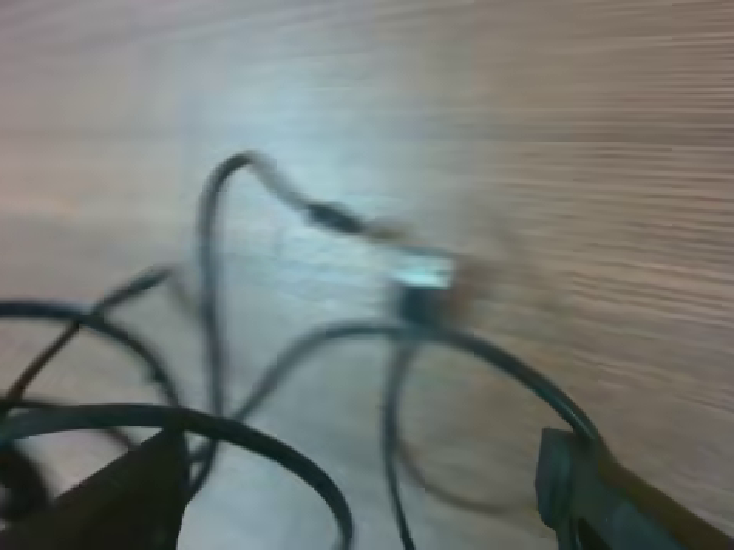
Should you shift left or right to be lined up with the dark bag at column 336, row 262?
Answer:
Not in frame
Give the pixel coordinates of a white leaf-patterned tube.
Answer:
No white leaf-patterned tube in view
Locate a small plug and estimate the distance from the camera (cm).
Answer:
column 421, row 280, 18.9 cm
